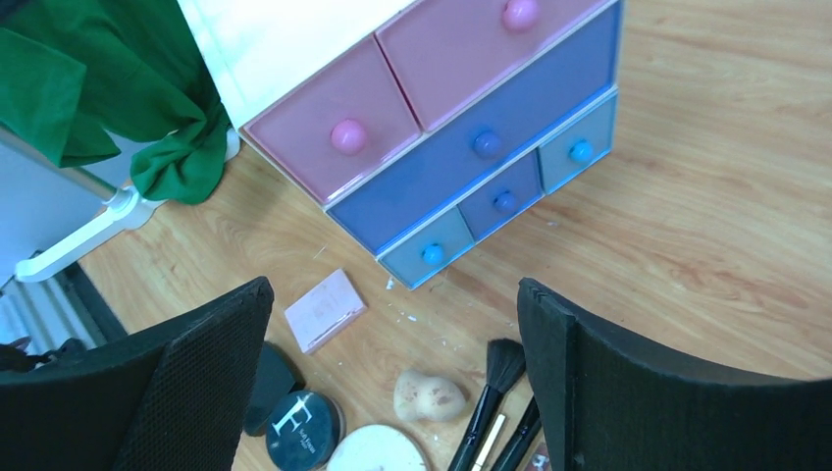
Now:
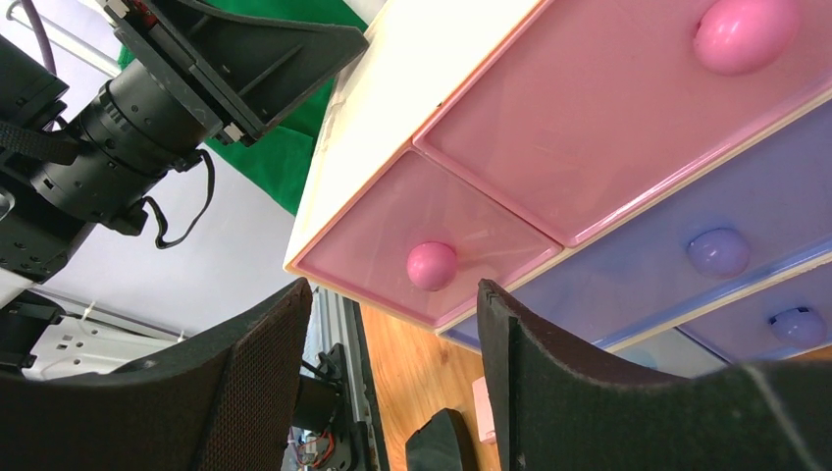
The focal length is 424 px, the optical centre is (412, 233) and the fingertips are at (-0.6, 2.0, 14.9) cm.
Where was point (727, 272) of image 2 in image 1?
[494, 154]
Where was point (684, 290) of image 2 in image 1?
[465, 175]
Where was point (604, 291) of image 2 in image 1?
[430, 173]
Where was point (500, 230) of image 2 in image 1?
[395, 114]
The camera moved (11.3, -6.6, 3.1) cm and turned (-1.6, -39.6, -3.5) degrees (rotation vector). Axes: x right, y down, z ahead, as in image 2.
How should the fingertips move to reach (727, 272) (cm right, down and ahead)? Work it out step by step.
Same point in image 1: (494, 154)
Lens distortion: small
Corrected for the turn = (494, 154) rotated by (1.6, 39.6, 3.5) degrees = (940, 114)
Parallax in x = 940 − 727 = 213 px
Pixels from centre = 940 − 412 = 528 px
Depth = (focal length × move right − pixels from centre × move ahead) / parallax = (424 × 11.3 − 528 × 3.1) / 213 = (4791.2 − 1636.8) / 213 = 3154.4 / 213 = 14.8 cm
Right of the camera ≈ 11.2 cm
Down from the camera ≈ 1.4 cm
From the fingertips = (right, down, depth) − fingertips = (11.2, 1.4, 14.8) − (-0.6, 2.0, 14.9) = (11.8, -0.6, -0.1) cm
If I closed now, would that point be between the fingertips? no
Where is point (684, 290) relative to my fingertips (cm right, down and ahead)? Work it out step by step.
Same point in image 1: (465, 175)
Lens distortion: small
Corrected for the turn = (465, 175) rotated by (1.6, 39.6, 3.5) degrees = (871, 150)
Parallax in x = 871 − 684 = 187 px
Pixels from centre = 871 − 412 = 459 px
Depth = (focal length × move right − pixels from centre × move ahead) / parallax = (424 × 11.3 − 459 × 3.1) / 187 = (4791.2 − 1422.9) / 187 = 3368.3 / 187 = 18.0 cm
Right of the camera ≈ 11.7 cm
Down from the camera ≈ 2.5 cm
From the fingertips = (right, down, depth) − fingertips = (11.7, 2.5, 18.0) − (-0.6, 2.0, 14.9) = (12.3, 0.5, 3.1) cm
If I closed now, would that point be between the fingertips? no
